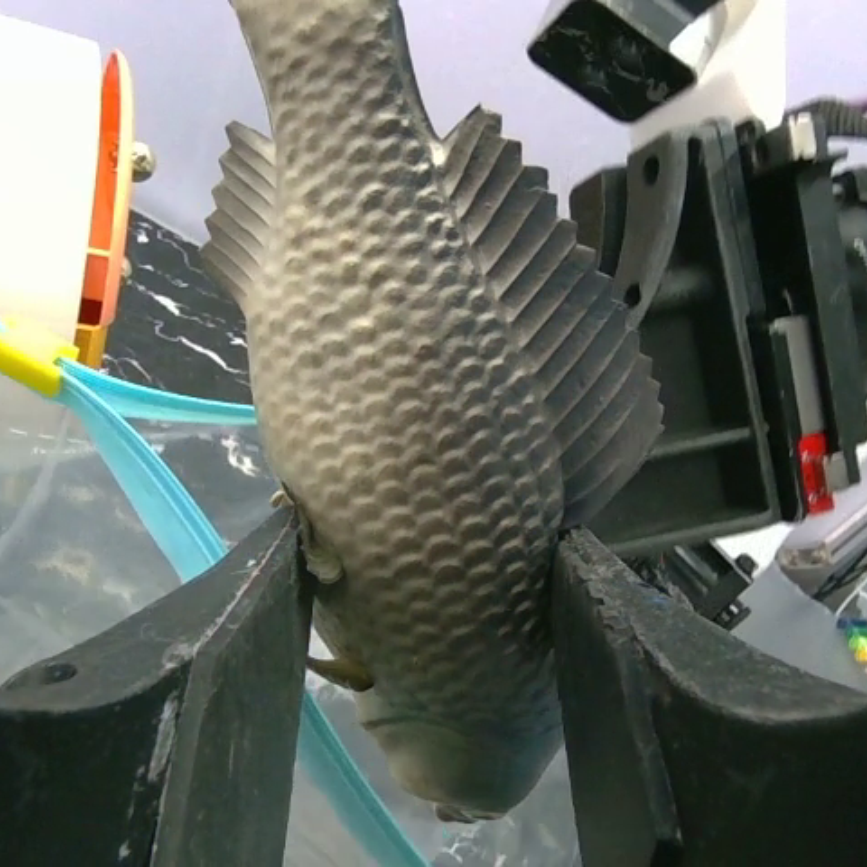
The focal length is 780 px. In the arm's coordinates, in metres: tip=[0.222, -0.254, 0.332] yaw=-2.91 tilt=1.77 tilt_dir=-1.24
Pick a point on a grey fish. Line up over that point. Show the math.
Grey fish: pixel (459, 407)
Going straight down, the gripper lands at: (432, 539)
Gap right in the image: about -0.013 m (measured parallel to the ground, though from here the point appears right of the landing spot)
Gap up in the image: about -0.010 m (measured parallel to the ground, though from here the point appears above the landing spot)
Image right, in the arm's axes = (cos(yaw), sin(yaw)) = (cos(-2.91), sin(-2.91)) = (-0.973, -0.230)
Image up, in the arm's axes = (-sin(yaw), cos(yaw)) = (0.230, -0.973)
Move = gap right * image right + gap up * image up = -0.013 * (-0.973, -0.230) + (-0.010) * (0.230, -0.973) = (0.010, 0.013) m
Goal = tip + move = (0.222, -0.254) + (0.010, 0.013) = (0.232, -0.241) m
Length of the move = sqrt(0.010^2 + 0.013^2) = 0.016 m
Already lined up (within 0.02 m)? 0.016 < 0.02, so yes
